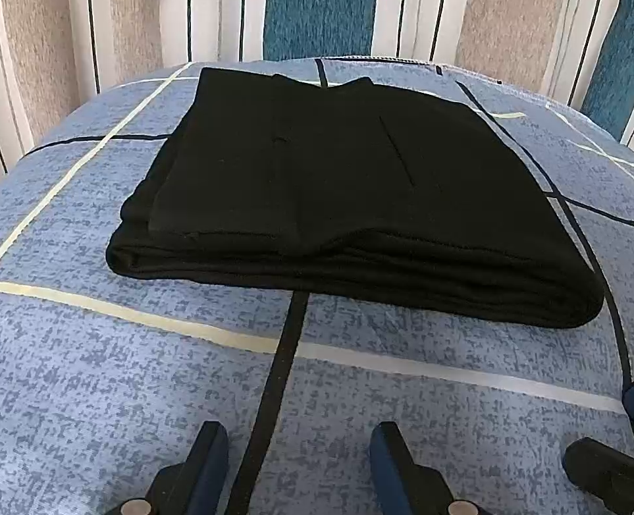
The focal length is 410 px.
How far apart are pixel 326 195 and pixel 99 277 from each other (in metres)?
0.100

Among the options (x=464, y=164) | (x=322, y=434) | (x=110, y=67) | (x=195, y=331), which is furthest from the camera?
(x=110, y=67)

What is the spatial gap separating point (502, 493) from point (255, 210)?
0.129 meters

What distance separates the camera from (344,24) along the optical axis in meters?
0.445

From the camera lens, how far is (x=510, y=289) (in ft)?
0.494

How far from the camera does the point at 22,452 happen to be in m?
0.092

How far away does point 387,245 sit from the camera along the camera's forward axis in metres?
0.142

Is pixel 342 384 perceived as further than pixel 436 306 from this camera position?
No

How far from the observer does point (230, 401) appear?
11.8 cm

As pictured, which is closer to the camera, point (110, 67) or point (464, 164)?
point (464, 164)

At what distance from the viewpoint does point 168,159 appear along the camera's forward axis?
0.188 m

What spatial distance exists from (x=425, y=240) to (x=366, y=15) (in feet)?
1.372

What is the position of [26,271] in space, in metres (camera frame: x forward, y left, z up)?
(0.153, 0.133, -0.001)

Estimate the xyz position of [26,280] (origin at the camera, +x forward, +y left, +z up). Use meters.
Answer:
(0.148, 0.129, -0.005)

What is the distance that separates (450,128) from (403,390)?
18.3cm

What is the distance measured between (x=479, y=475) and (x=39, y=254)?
0.206 metres

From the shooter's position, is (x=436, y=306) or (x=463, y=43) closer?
(x=436, y=306)

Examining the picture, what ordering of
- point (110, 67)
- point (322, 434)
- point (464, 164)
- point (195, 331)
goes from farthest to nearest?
1. point (110, 67)
2. point (464, 164)
3. point (195, 331)
4. point (322, 434)

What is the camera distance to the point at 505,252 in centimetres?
14.3

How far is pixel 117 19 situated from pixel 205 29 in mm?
119

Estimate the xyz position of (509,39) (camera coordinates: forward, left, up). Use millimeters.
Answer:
(432, -249, 294)

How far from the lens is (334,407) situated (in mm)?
120

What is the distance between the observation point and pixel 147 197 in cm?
15.8
